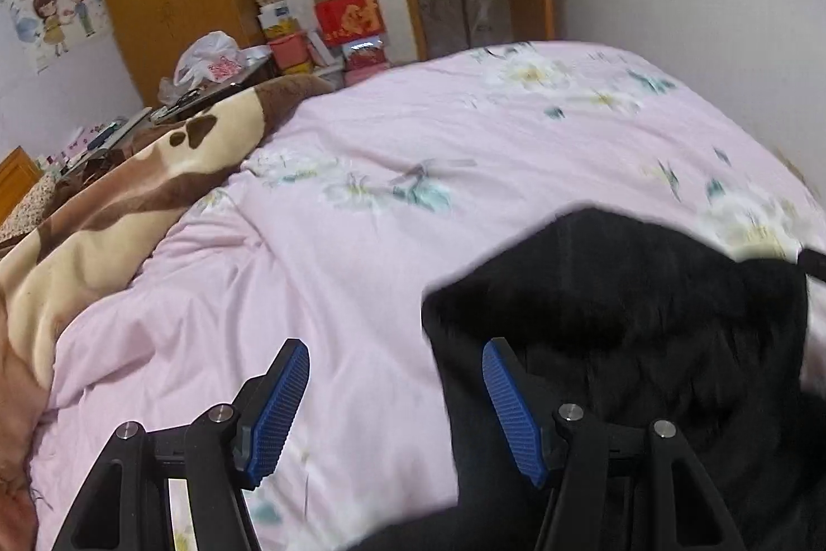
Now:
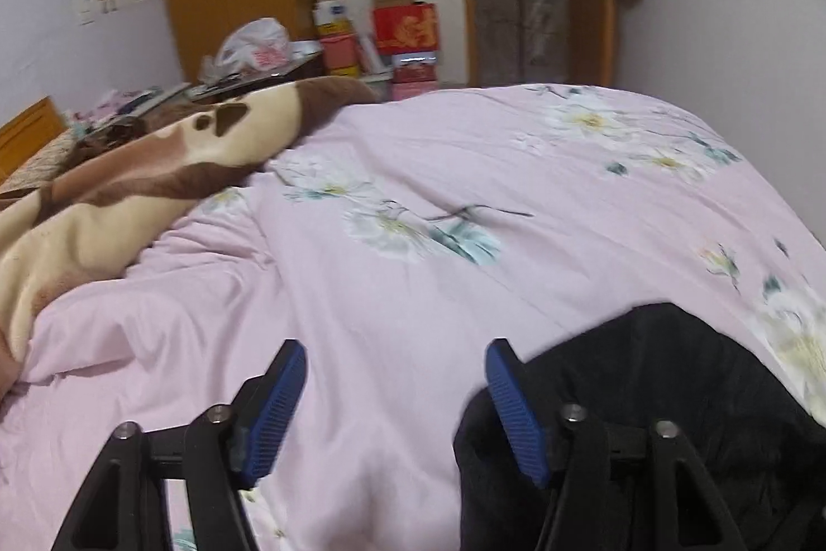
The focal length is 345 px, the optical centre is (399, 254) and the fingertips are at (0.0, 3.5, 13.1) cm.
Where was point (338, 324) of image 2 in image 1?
[327, 276]
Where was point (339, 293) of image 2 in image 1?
[323, 251]
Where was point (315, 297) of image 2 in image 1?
[304, 260]
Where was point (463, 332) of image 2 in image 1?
[428, 260]
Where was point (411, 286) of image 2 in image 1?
[380, 235]
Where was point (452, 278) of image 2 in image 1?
[412, 221]
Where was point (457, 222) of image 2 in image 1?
[414, 181]
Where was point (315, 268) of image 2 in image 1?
[300, 236]
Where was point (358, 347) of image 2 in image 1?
[345, 291]
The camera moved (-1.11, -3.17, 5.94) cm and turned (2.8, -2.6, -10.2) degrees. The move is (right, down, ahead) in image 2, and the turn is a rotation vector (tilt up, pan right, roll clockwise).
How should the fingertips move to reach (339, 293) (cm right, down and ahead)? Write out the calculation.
Same point in image 1: (323, 251)
Lens distortion: small
With the camera's turn undone = (323, 251) rotated by (-2.8, 2.6, 10.2) degrees = (339, 256)
Disparity in y = 256 - 293 = -37 px
Pixels from centre = 256 - 254 = 2 px
Depth = (focal length * move down - pixels from centre * move ahead) / disparity = (345 * (-3.17) - 2 * 5.94) / (-37) = (-1093.65 - 11.88) / (-37) = -1105.53 / (-37) = 29.9 cm
Right of the camera = (x - centre x) * depth / focal length = (339 - 399) * 29.9 / 345 = -5.2 cm
Down from the camera = (y - centre y) * depth / focal length = (293 - 254) * 29.9 / 345 = 3.4 cm
Offset = (right, down, depth) - fingertips = (-5.2, 3.4, 29.9) - (0.0, 3.5, 13.1) = (-5.2, -0.1, 16.8) cm
Would the fingertips close on that exact spot? no
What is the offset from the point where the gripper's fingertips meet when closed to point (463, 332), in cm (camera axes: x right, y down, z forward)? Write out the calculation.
Same point in image 1: (428, 260)
Lens distortion: small
With the camera's turn undone = (428, 260) rotated by (-2.8, 2.6, 10.2) degrees = (441, 283)
Disparity in y = 283 - 332 = -49 px
Pixels from centre = 283 - 254 = 29 px
Depth = (focal length * move down - pixels from centre * move ahead) / disparity = (345 * (-3.17) - 29 * 5.94) / (-49) = (-1093.65 - 172.26) / (-49) = -1265.91 / (-49) = 25.8 cm
Right of the camera ~ 4.9 cm
Down from the camera ~ 6.0 cm
Offset = (right, down, depth) - fingertips = (4.9, 6.0, 25.8) - (0.0, 3.5, 13.1) = (4.9, 2.5, 12.7) cm
Would the fingertips close on that exact spot? no
